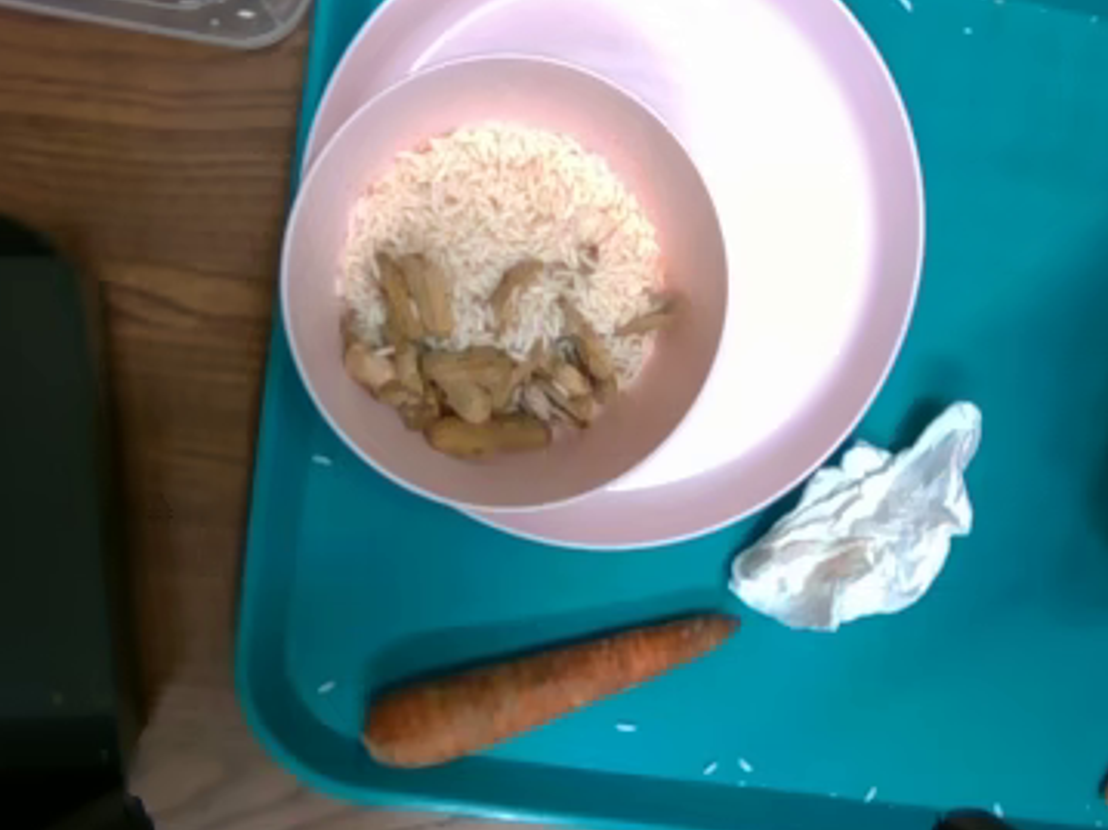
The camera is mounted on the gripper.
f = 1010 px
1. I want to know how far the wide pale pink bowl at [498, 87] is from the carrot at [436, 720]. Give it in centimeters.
19 cm
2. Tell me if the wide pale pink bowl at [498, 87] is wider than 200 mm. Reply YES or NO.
NO
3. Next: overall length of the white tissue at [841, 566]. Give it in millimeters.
89 mm
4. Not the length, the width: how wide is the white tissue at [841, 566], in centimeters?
5 cm
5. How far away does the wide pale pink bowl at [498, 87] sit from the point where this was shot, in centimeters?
27 cm
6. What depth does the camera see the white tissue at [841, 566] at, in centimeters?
32 cm
